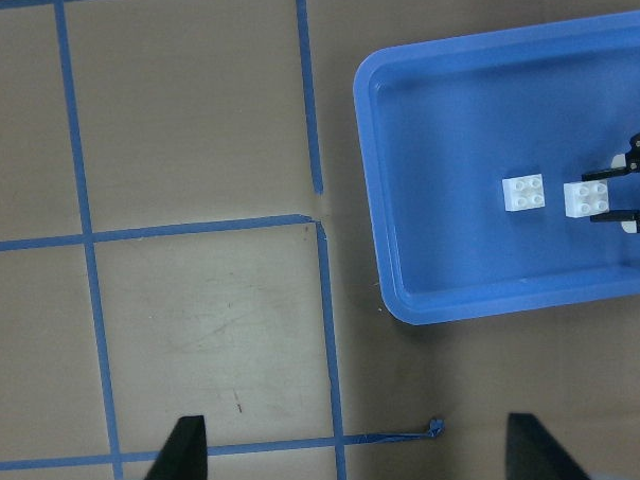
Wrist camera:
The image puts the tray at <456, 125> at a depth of 50 cm.
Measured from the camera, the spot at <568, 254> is 50 cm away.
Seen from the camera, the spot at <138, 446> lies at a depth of 53 cm.
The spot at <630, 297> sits 51 cm from the camera.
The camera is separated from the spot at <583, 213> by 46 cm.
